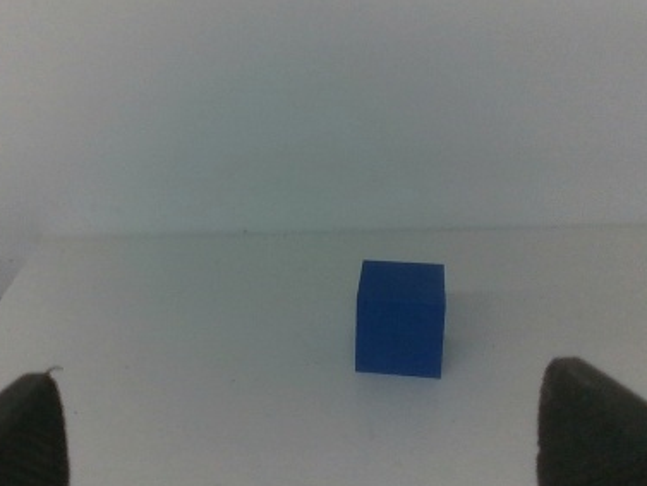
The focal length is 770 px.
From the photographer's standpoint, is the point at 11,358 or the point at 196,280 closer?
the point at 11,358

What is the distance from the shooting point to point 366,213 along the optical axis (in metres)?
0.638

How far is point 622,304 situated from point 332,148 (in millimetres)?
239

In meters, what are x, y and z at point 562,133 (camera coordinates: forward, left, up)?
(0.612, -0.185, 0.085)

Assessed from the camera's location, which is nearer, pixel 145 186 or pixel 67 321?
pixel 67 321

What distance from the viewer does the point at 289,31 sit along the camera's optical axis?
573mm

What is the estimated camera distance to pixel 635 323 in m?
0.512

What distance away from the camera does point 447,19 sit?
57.3 cm

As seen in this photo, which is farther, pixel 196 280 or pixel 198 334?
pixel 196 280

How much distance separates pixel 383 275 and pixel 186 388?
0.136m

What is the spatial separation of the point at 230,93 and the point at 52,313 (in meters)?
0.210

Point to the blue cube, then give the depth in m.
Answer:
(400, 320), 0.452 m

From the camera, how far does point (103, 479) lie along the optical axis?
390 millimetres

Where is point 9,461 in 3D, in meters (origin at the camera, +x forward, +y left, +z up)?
(0.094, 0.038, -0.027)

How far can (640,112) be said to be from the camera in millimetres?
607

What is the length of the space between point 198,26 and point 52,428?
0.499 meters

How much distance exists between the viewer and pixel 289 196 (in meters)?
0.630

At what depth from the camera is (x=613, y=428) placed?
3.81 inches
